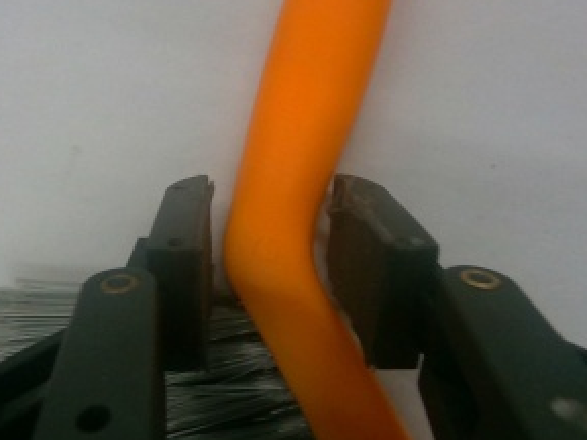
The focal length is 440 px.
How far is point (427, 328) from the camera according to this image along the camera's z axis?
0.249 feet

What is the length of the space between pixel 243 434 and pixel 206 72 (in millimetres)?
88

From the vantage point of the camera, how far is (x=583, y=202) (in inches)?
4.47

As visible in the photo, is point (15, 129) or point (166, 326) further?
point (15, 129)

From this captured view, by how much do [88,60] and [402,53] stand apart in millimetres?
84

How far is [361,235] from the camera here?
0.267 feet

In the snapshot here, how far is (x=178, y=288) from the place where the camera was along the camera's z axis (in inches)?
2.78

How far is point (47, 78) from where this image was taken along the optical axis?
0.114m

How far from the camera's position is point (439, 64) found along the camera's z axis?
118 millimetres

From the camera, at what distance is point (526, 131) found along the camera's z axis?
11.6 cm

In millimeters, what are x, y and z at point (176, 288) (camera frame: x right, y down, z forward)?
(-19, 11, 71)

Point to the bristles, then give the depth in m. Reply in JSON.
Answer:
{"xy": [217, 402], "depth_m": 0.090}

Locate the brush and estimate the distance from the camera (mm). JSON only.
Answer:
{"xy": [294, 178], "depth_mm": 94}

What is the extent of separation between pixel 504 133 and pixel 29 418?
0.381 ft

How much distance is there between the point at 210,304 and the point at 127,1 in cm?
9.0

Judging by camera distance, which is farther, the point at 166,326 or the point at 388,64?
the point at 388,64

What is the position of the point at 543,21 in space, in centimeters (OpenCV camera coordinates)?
(6.3, -5.1, 12.1)

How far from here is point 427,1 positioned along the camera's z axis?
0.121 m

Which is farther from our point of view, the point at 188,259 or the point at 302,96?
the point at 302,96
